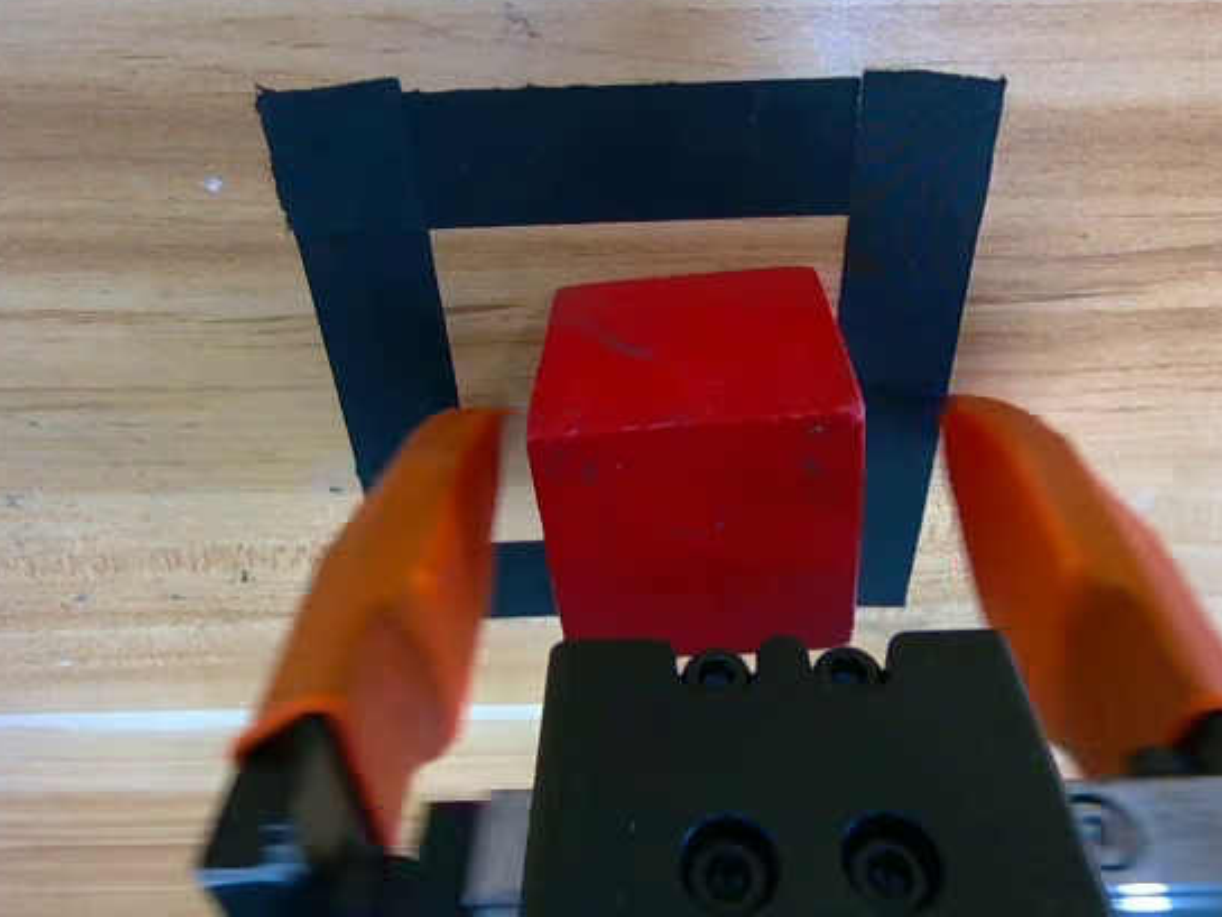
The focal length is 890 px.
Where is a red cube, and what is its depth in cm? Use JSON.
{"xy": [698, 411], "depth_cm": 10.3}
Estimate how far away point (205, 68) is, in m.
0.118
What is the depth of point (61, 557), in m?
0.164
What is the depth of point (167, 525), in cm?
16.1
